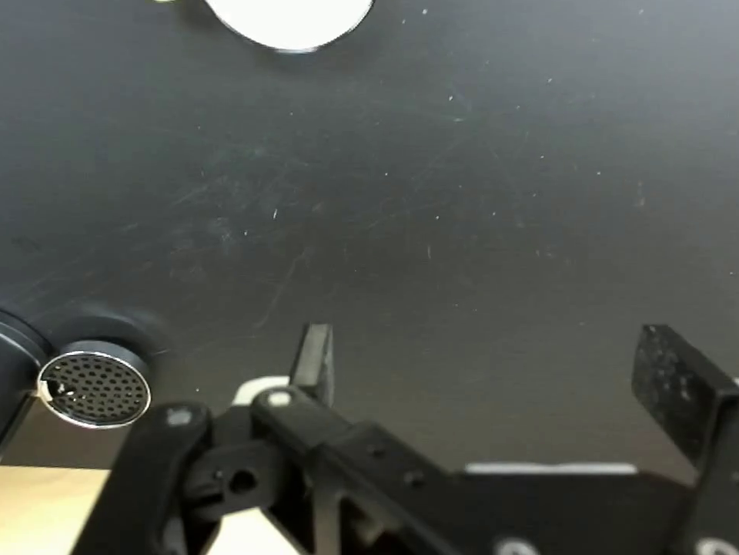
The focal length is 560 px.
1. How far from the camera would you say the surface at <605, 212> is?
45.6 cm
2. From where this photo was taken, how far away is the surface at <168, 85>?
38.1 cm
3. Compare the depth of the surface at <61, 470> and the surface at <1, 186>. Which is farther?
the surface at <61, 470>
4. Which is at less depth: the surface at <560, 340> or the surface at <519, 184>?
the surface at <519, 184>
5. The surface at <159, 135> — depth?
40.0 cm
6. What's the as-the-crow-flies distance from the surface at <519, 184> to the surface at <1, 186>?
38.4 cm
